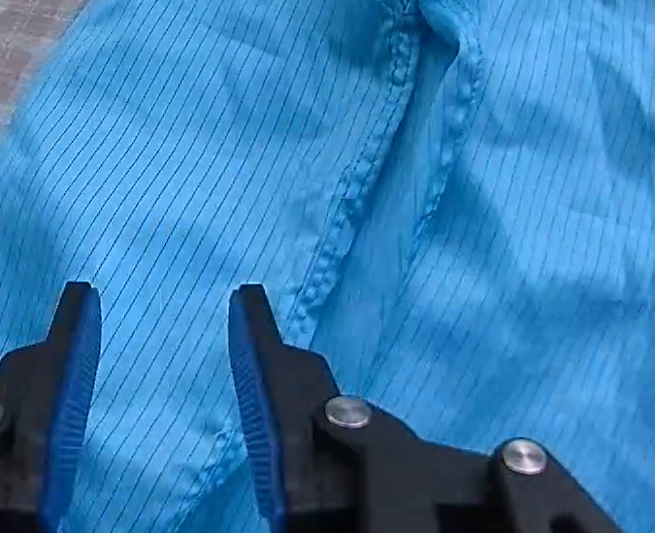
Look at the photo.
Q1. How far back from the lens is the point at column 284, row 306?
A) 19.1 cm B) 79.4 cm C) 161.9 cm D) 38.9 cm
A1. A)

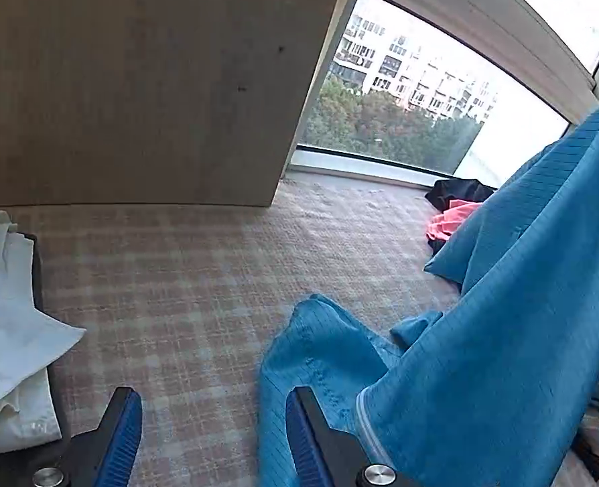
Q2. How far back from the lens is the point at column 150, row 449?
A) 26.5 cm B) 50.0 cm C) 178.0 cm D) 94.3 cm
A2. A)

